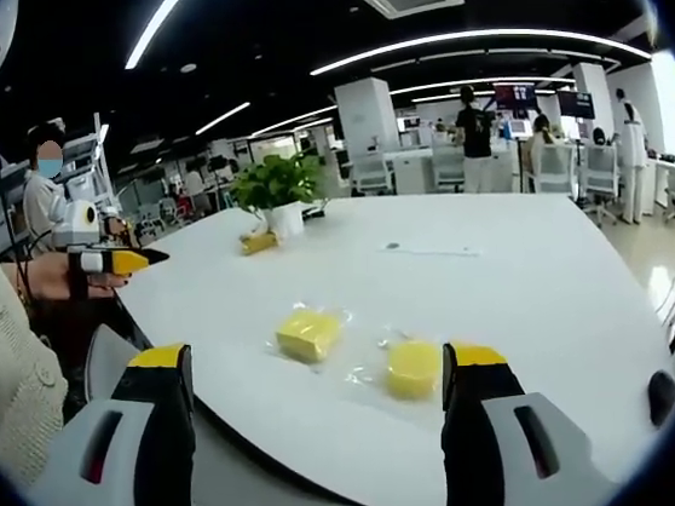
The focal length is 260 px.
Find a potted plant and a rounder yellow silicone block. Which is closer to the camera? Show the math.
Potted plant: at (270, 190), depth ≈ 84.6 cm
Rounder yellow silicone block: at (415, 363), depth ≈ 27.9 cm
Depths: 27.9 < 84.6
Closer: rounder yellow silicone block
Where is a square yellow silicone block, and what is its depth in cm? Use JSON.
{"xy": [307, 335], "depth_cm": 38.0}
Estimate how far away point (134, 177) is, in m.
4.900
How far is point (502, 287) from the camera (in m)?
0.402
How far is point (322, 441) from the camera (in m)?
0.234
